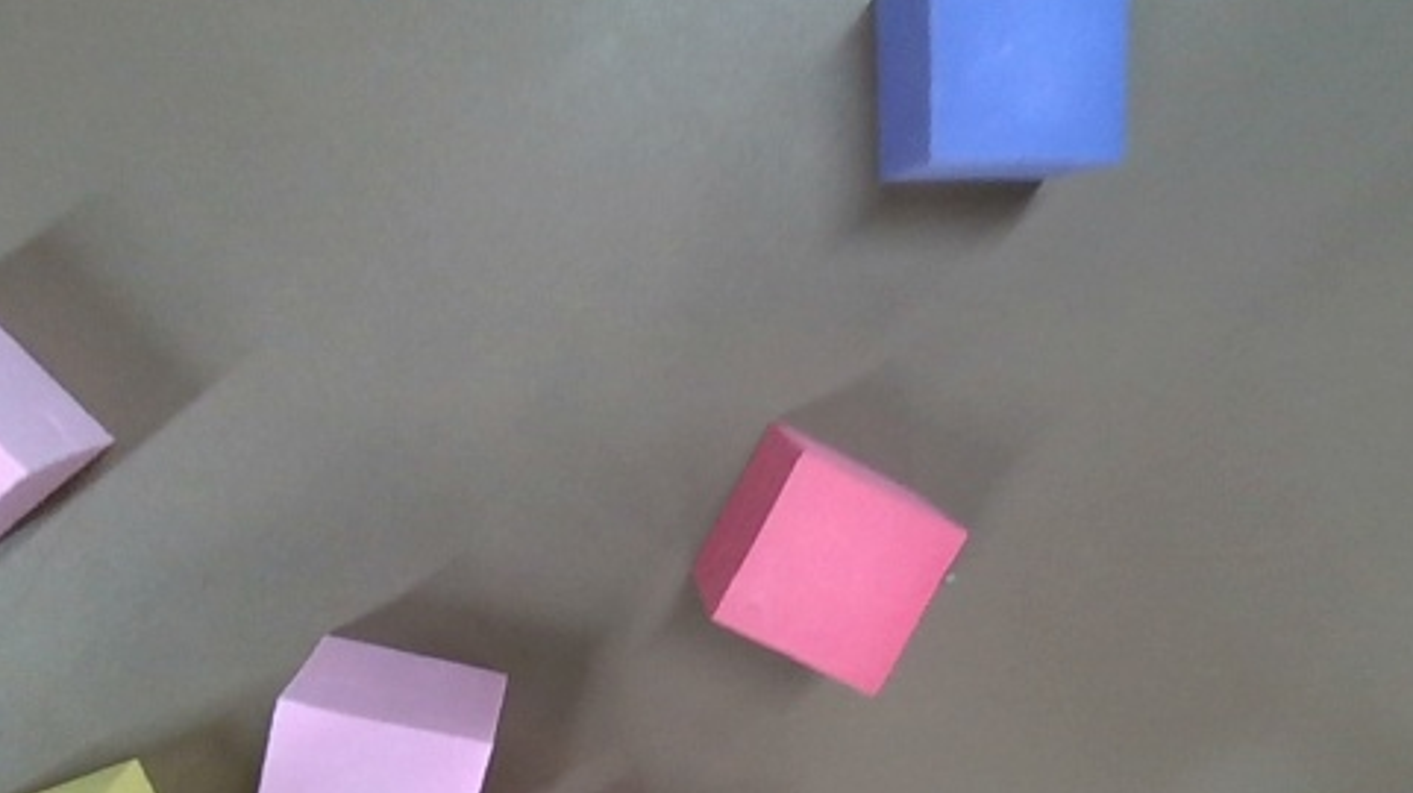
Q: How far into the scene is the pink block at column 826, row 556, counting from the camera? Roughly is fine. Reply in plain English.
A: 34 cm from the camera.
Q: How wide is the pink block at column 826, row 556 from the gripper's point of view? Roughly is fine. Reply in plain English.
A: Probably around 7 cm.
